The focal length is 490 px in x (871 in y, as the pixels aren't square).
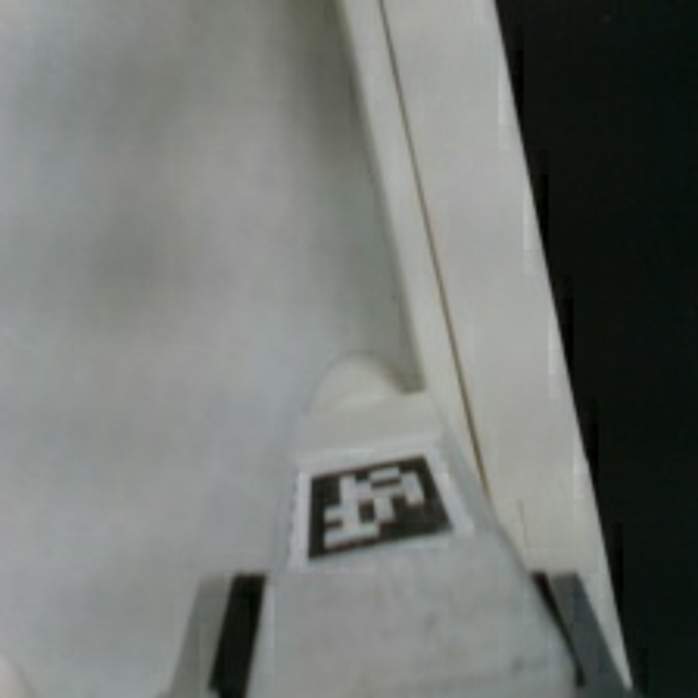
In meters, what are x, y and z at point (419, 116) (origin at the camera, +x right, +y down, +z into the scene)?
(0.014, -0.027, 0.104)

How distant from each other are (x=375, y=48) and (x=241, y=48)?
0.141ft

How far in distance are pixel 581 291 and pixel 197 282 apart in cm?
10.3

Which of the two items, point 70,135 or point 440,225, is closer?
point 440,225

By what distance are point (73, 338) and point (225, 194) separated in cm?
5.0

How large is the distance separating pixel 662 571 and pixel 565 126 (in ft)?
0.250

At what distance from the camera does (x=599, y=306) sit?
0.436 ft

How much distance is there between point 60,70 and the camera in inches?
5.19

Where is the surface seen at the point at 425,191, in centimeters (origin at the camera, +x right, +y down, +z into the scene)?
(1.5, -1.8, 10.6)

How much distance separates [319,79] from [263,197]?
0.90 inches

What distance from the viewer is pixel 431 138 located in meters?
0.104

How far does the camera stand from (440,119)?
104mm

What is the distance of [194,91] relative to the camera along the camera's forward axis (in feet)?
0.421

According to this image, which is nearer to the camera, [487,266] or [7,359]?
[487,266]

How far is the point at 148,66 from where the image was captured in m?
0.128

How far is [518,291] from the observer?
4.20 inches

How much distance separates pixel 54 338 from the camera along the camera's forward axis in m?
0.139

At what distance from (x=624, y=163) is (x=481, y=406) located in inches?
2.33

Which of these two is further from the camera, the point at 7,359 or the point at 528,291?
the point at 7,359

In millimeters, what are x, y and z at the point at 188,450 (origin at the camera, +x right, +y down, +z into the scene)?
(-44, 16, 131)

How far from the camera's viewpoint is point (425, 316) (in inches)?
4.12
